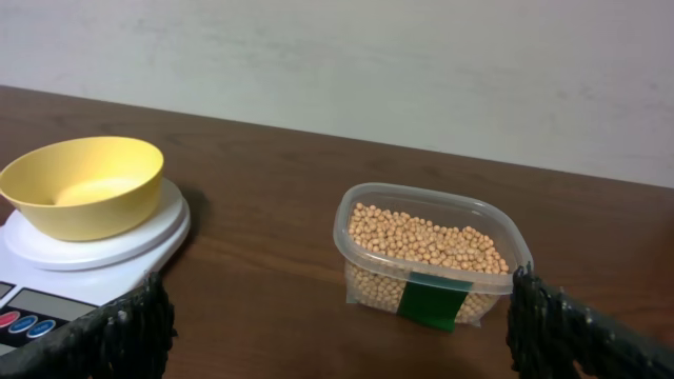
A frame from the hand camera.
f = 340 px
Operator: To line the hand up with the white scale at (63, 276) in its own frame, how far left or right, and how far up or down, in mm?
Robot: 208 left, 98 down
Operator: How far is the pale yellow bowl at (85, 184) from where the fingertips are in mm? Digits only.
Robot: 324
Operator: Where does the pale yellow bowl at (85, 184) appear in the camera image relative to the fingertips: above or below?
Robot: above
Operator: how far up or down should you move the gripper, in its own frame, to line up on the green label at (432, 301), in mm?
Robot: 117 down
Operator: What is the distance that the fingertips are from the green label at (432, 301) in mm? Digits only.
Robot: 191
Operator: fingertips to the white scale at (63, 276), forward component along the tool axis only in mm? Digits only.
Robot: 134
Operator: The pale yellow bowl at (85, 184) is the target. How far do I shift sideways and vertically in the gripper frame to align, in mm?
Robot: 234 left, 58 down
